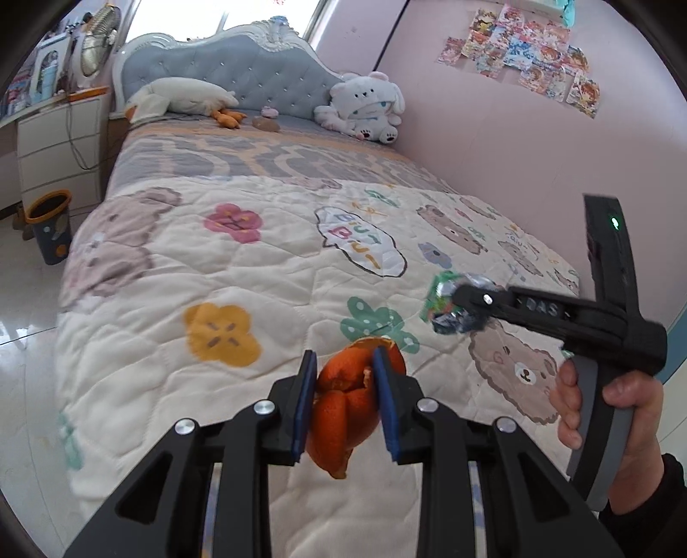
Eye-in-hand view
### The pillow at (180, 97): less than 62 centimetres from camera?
no

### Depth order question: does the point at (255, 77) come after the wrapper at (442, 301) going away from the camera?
yes

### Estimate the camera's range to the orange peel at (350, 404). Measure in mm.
102 millimetres

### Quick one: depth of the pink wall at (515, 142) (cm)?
120.0 centimetres

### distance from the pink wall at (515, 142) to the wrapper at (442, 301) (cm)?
169.3 centimetres

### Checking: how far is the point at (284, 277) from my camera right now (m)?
0.286 metres

